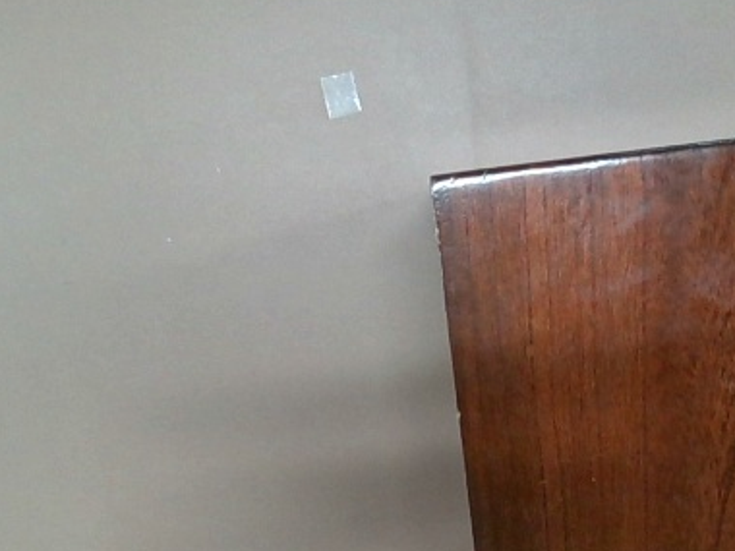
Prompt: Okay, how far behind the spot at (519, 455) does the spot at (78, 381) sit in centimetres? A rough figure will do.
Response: 24 centimetres

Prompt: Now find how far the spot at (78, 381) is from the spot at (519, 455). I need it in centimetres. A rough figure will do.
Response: 38 centimetres

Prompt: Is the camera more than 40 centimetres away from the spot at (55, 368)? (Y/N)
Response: Y

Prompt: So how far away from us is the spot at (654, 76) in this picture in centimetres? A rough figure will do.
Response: 53 centimetres

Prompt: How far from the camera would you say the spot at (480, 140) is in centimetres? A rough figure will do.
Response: 55 centimetres

